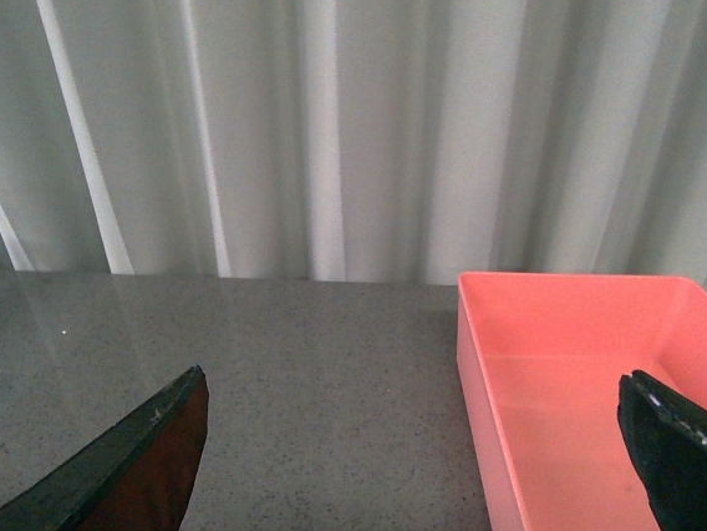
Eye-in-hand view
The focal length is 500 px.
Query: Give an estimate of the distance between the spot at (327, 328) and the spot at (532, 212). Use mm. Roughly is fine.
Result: Around 333 mm, point to point.
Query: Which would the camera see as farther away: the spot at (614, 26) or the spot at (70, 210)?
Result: Looks like the spot at (70, 210).
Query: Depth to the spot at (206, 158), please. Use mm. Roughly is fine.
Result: Somewhere near 639 mm.
